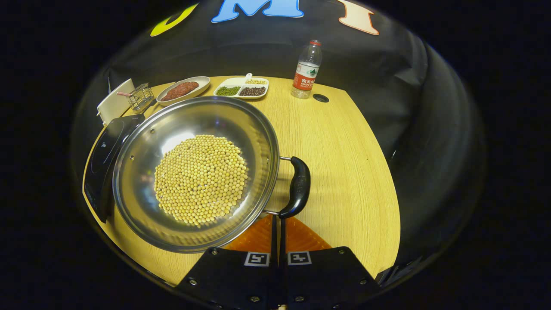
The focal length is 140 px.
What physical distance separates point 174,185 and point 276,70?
21.35 inches

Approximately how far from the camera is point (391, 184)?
21.8 cm

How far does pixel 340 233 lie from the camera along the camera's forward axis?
161 mm

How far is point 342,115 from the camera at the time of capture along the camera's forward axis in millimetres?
349

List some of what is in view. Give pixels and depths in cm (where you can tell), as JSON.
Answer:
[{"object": "pot handle", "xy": [296, 187]}, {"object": "induction cooktop", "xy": [103, 159]}, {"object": "divided dish", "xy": [241, 88], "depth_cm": 35.8}, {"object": "bench", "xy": [344, 172], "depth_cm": 23.0}, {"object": "bottle", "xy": [306, 71], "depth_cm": 29.6}]

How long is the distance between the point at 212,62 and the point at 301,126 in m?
0.51

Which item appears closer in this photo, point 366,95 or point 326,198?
point 326,198

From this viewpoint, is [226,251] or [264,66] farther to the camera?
[264,66]

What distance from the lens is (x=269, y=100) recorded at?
0.35 metres

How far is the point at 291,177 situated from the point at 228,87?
37.1cm

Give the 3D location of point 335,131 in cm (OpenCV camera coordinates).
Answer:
(13.8, -7.2, 29.8)

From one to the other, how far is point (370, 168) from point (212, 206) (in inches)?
11.82

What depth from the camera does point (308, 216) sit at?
17.8 cm

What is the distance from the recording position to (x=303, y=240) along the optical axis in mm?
87

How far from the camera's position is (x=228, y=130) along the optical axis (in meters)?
0.22

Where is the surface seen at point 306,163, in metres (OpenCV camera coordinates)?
(0.053, 0.010, 0.237)

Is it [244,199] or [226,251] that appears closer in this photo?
[226,251]

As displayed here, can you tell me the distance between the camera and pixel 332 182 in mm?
216
